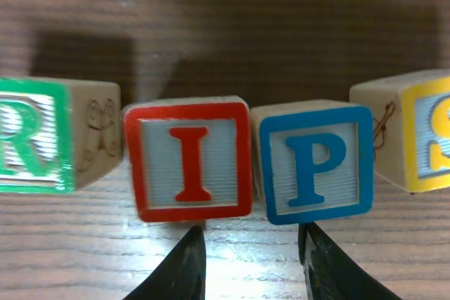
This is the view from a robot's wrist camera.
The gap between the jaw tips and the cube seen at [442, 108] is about 7.3 cm.
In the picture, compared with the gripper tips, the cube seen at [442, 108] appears higher.
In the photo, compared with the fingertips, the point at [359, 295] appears lower.
